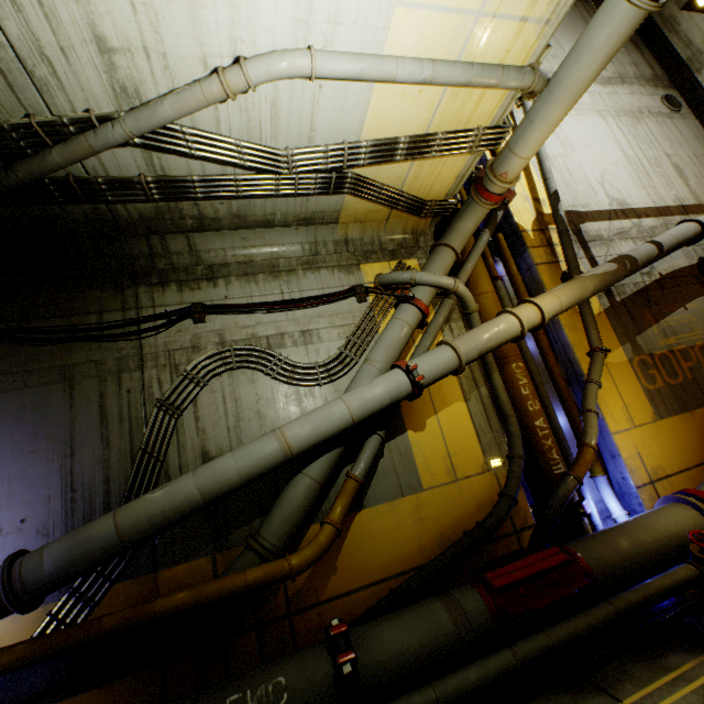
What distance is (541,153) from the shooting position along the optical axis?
29.4 ft

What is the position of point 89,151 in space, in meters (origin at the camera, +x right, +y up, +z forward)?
(-3.11, 2.38, 4.17)

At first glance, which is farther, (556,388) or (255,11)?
(556,388)

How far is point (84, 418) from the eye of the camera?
5.29 m

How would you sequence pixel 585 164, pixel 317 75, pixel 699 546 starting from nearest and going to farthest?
pixel 317 75
pixel 699 546
pixel 585 164

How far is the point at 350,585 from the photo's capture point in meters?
5.29

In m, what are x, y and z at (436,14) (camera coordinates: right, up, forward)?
(0.95, 3.79, 3.95)

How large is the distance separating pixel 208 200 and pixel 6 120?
2.33m

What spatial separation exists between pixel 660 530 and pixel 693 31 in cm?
1698

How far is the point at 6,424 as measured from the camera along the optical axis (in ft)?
16.6

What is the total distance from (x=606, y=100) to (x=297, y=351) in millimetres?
13385

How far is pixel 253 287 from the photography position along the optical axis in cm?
659

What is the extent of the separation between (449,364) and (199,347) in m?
4.17

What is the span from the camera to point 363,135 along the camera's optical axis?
521 centimetres

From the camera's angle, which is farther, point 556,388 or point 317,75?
point 556,388

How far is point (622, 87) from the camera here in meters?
12.0

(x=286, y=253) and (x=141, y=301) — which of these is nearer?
(x=141, y=301)

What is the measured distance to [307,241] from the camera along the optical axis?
7.05 m

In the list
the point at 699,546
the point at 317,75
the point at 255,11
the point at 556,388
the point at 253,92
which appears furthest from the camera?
the point at 556,388

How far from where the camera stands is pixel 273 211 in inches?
246

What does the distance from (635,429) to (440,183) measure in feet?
21.1

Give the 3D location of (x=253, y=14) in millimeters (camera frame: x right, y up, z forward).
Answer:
(-995, 3408, 3559)

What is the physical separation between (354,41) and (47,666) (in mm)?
7686
